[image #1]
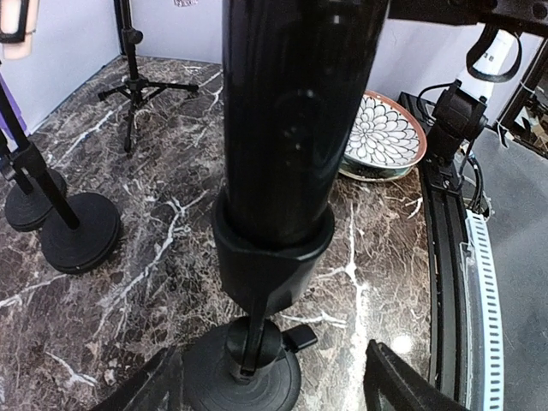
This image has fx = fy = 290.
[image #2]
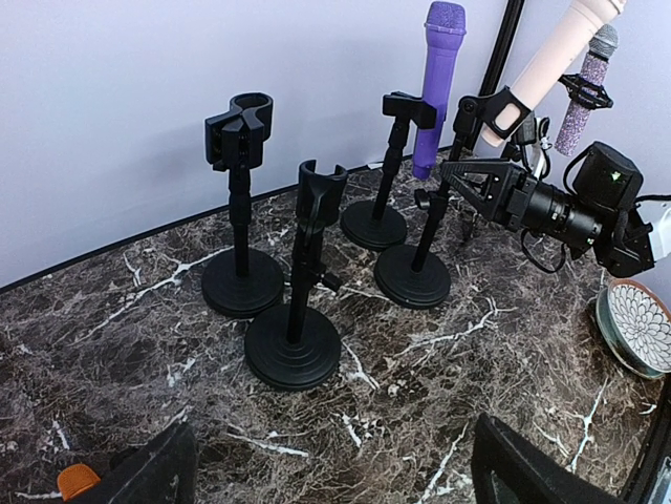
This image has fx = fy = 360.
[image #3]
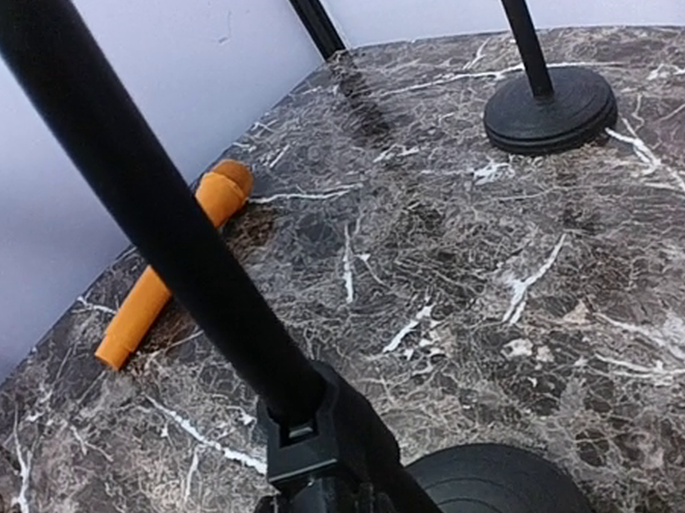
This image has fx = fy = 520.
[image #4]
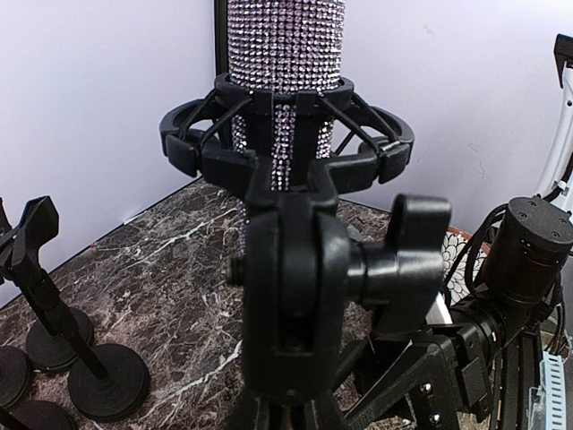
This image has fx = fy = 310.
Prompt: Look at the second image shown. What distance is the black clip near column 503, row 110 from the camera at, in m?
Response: It's about 0.317 m away.

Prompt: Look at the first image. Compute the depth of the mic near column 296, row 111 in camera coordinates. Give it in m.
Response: Looks like 0.058 m.

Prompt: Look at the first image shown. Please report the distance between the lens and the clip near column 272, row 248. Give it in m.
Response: 0.088 m or so.

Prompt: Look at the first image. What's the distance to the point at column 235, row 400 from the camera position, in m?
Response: Roughly 0.220 m.

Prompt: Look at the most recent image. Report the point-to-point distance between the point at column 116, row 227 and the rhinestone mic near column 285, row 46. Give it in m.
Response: About 0.633 m.

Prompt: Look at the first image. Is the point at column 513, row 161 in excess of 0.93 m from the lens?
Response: no

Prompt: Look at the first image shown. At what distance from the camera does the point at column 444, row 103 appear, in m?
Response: Depth: 0.380 m.

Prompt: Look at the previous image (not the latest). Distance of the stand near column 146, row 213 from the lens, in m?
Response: Approximately 0.067 m.

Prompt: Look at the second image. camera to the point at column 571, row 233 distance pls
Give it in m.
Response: 0.334 m, roughly.

